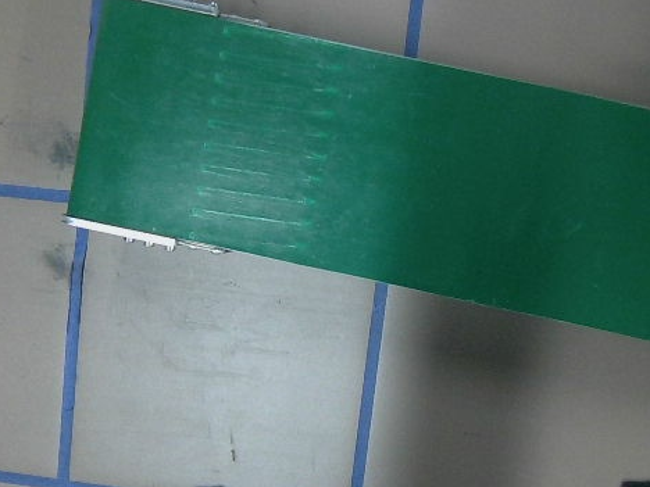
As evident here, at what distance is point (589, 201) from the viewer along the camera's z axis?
42.0 cm

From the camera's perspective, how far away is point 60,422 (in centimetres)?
53.9

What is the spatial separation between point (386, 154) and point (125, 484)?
34.8 cm

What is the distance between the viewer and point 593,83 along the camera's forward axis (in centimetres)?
48.0

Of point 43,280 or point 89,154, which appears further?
point 43,280

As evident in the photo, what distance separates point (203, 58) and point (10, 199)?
0.698 feet

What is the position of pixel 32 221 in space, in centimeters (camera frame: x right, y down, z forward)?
(-23.2, -1.7, 53.0)

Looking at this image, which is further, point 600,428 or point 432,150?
point 600,428

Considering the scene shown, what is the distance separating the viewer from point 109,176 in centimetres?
44.6

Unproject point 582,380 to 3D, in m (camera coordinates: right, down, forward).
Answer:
(0.205, 0.109, 0.496)

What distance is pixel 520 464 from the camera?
1.655 ft

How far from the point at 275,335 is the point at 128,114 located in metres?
0.20

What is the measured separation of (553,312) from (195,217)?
251 mm

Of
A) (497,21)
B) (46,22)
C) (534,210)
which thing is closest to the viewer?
(534,210)

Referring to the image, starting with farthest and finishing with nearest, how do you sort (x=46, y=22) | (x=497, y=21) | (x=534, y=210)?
(x=46, y=22)
(x=497, y=21)
(x=534, y=210)

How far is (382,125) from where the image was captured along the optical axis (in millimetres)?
429

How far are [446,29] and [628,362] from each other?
29.7 centimetres

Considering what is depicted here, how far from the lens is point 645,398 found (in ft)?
1.61

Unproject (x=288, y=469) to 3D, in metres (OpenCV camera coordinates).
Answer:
(-0.030, 0.185, 0.523)

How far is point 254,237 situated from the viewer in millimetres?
439

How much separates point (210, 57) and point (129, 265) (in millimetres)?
185

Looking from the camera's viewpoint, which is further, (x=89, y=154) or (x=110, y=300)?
(x=110, y=300)

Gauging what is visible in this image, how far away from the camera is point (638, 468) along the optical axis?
496 millimetres
